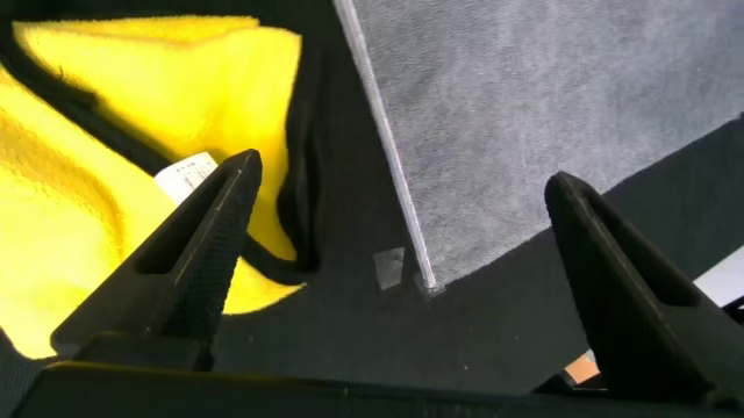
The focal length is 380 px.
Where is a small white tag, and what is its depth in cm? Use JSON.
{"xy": [181, 175], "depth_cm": 15.0}
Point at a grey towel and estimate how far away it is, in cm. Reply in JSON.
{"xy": [526, 88], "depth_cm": 23.5}
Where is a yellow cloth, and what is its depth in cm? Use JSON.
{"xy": [187, 76], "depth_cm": 14.9}
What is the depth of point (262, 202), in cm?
17.5
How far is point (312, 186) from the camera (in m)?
0.196
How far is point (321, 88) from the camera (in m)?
0.199
